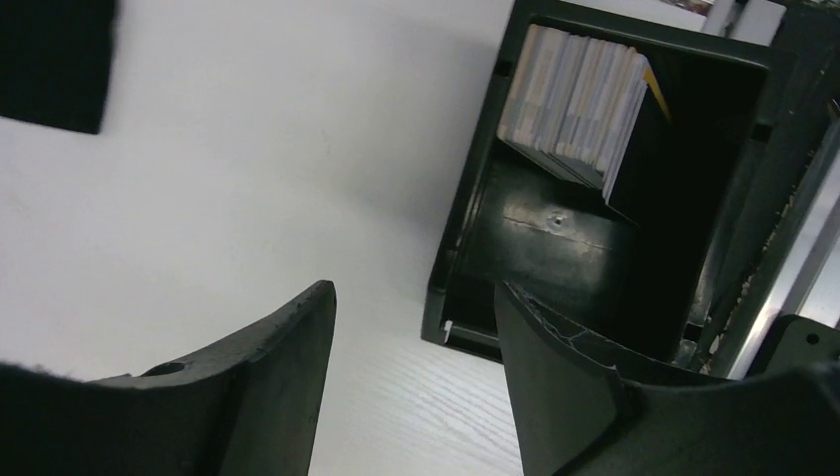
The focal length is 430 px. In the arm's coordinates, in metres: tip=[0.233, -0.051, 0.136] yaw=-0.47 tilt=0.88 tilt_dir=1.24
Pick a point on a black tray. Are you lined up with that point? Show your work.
Black tray: at (467, 228)
Going straight down, the gripper lands at: (436, 270)
Error right in the image ~ 0.015 m
Error up in the image ~ 0.021 m
Image right, in the arm's axes = (cos(yaw), sin(yaw)) = (cos(-0.47), sin(-0.47)) = (0.892, -0.453)
Image up, in the arm's axes = (-sin(yaw), cos(yaw)) = (0.453, 0.892)
Move = error right * image right + error up * image up = 0.015 * (0.892, -0.453) + 0.021 * (0.453, 0.892) = (0.023, 0.012) m
New position = tip + move = (0.233, -0.051) + (0.023, 0.012) = (0.256, -0.039) m
Length of the move = sqrt(0.023**2 + 0.012**2) = 0.026 m
Lined up (within 0.02 m)? 0.026 >= 0.02, so no
